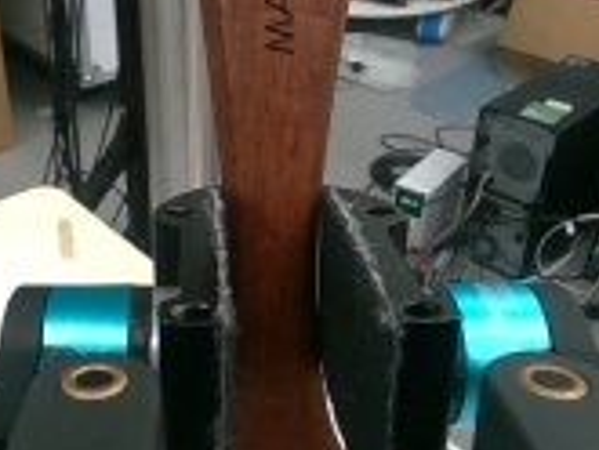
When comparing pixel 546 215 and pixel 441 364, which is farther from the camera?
pixel 546 215

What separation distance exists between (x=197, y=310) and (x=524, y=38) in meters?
2.76

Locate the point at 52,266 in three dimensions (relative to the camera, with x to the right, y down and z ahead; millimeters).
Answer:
(-204, 35, 632)

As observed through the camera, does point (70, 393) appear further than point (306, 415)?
No

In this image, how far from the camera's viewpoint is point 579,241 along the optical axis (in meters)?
1.69

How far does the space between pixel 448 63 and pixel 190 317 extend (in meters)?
2.85

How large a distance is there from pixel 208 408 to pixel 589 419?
1.32 inches

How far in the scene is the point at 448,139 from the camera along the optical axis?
7.651 feet

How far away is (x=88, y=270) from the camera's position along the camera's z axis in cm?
63.8

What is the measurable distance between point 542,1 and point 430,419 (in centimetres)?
271.6

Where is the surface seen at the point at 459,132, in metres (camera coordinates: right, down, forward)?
(0.454, -0.269, 2.382)

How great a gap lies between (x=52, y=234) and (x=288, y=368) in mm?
627

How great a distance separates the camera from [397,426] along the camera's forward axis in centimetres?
7.9

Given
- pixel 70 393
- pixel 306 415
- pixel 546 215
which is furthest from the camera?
pixel 546 215

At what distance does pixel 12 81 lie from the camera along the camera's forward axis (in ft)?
7.95

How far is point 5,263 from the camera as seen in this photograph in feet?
2.07

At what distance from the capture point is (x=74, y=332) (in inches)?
3.19

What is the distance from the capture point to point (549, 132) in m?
1.58

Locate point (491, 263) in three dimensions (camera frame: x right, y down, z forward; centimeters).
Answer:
(40.7, 8.3, 177.8)

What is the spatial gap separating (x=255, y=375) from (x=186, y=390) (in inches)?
1.27

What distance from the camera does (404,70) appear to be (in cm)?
274.0

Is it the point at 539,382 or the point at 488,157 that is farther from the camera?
the point at 488,157

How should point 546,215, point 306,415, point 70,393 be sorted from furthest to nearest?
point 546,215, point 306,415, point 70,393
